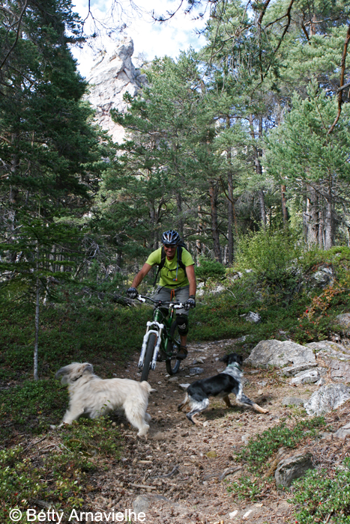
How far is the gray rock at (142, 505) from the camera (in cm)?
264.1
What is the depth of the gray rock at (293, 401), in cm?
435.9
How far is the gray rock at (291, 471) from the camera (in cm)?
256.1
